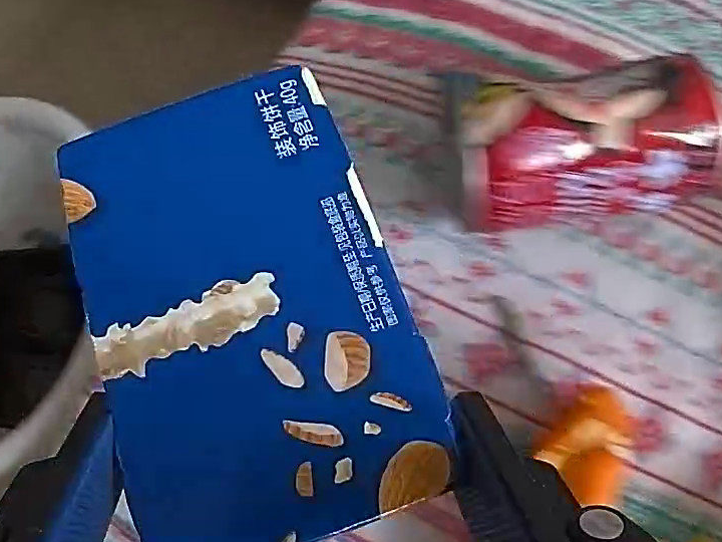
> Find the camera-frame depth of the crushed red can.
Roughly 5.8 inches
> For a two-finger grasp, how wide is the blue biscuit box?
Roughly 2.2 inches
